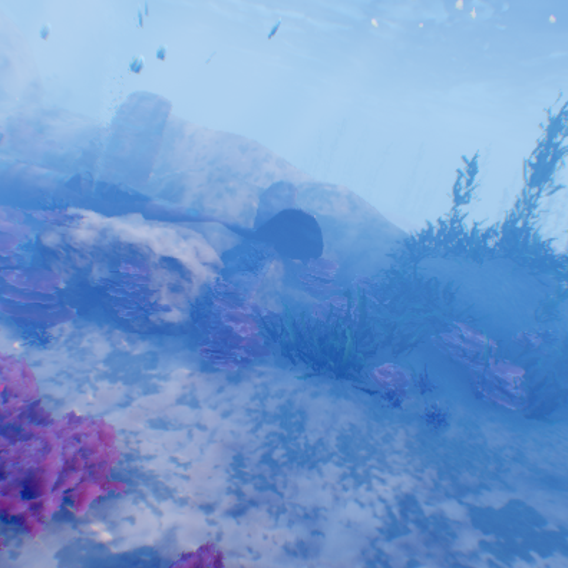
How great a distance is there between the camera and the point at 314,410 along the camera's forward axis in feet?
29.6

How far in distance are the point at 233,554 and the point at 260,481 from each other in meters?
1.72

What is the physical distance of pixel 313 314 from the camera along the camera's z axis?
38.3ft

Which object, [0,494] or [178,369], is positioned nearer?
[0,494]

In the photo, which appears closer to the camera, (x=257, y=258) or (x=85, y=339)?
(x=85, y=339)

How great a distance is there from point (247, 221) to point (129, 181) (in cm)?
493

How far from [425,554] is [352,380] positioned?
4.33 m

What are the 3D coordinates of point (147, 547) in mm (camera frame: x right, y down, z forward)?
(-1583, 3077, 5361)

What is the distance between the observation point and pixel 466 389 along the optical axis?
390 inches

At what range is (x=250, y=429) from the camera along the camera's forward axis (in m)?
8.63

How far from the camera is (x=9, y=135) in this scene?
66.1 feet

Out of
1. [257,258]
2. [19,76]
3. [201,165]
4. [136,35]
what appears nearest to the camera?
[257,258]

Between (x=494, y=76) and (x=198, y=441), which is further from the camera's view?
(x=494, y=76)

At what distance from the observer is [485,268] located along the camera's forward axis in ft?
40.4

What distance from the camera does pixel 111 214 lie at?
13401mm

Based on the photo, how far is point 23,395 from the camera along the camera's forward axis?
765 centimetres

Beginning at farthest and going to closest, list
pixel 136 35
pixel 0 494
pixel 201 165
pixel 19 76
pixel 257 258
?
pixel 136 35
pixel 19 76
pixel 201 165
pixel 257 258
pixel 0 494

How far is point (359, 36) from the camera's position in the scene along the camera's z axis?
116ft

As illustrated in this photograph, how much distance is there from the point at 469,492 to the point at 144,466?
5.06m

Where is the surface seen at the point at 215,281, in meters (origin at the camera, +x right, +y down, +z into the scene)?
(-1.68, -0.03, 11.62)

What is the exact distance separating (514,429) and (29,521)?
26.5 feet

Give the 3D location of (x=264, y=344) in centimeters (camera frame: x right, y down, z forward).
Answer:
(-44, 148, 1098)

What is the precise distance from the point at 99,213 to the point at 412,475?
10.8 metres
